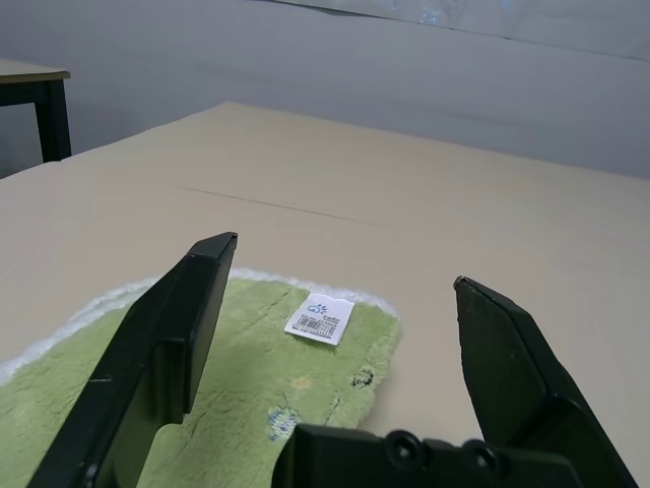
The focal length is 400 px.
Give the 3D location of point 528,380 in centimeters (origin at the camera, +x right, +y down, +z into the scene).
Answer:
(4.4, 2.9, 8.6)

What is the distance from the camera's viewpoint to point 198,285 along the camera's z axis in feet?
0.301

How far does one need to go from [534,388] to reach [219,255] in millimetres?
79

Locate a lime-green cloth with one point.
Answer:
(295, 391)

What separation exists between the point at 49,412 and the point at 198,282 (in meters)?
0.078

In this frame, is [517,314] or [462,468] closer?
[462,468]

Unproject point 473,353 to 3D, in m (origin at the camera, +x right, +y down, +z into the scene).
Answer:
(0.042, 0.030, 0.112)

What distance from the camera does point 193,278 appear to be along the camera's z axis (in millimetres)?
94

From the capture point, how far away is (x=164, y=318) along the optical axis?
0.267ft

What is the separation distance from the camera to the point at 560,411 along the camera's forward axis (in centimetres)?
7.9

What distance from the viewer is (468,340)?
116 mm

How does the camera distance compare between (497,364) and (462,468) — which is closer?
(462,468)

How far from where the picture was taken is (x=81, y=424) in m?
0.060

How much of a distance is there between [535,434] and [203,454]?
9.6cm

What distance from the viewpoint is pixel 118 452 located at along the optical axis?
0.062 metres

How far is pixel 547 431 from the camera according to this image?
0.082 meters

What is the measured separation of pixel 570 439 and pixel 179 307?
0.082 metres
